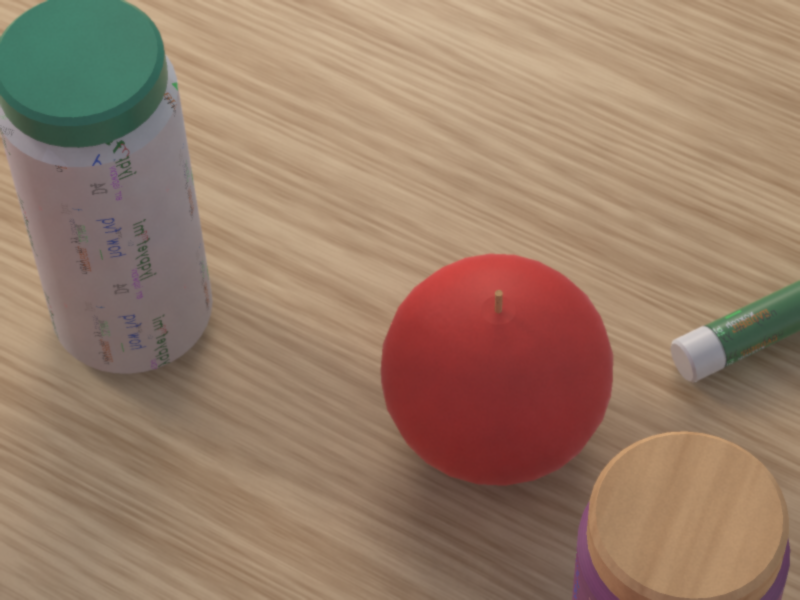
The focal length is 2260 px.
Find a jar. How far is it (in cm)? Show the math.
Pixel: (105, 182)
Edges: (18, 198), (191, 170)
Size in pixels = sqrt((191 - 18)**2 + (198 - 170)**2) = 175 px
Real size ~ 5.9 cm
Depth = focal length * real size / size in pixels = 2260 * 5.9 / 175 = 76.2 cm
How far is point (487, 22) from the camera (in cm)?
92.3
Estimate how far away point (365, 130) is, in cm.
89.3
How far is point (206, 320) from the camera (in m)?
0.834
